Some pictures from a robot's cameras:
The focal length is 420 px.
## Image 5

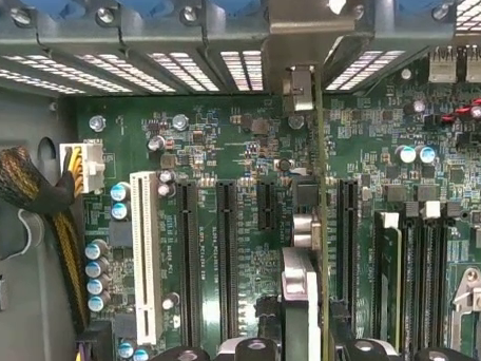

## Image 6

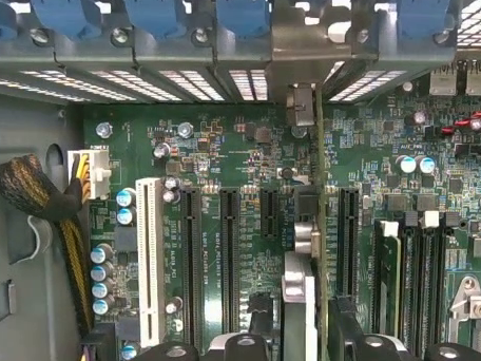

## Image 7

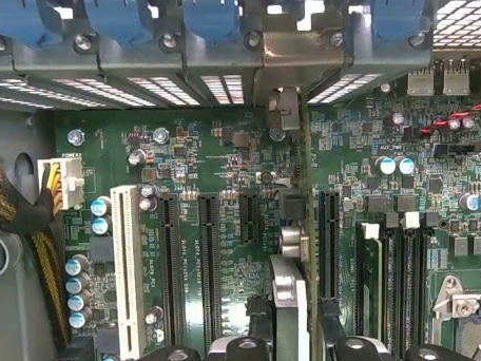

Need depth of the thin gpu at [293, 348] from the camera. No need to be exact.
138 millimeters
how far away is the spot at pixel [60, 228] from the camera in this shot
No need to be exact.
215 millimeters
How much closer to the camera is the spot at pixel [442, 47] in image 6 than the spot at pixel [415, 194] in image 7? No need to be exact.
109 millimeters
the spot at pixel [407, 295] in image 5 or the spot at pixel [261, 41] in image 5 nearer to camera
The spot at pixel [261, 41] in image 5
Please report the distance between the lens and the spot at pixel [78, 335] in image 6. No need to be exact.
228 millimeters
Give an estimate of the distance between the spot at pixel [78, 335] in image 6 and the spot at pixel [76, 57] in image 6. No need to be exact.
171 millimeters
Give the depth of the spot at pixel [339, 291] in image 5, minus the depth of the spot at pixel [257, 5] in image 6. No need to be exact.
120 millimeters
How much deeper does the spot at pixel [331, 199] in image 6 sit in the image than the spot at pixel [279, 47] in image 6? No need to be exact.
109 millimeters
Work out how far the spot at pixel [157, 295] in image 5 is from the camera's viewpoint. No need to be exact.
213 millimeters
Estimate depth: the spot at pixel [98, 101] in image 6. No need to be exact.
208 millimeters
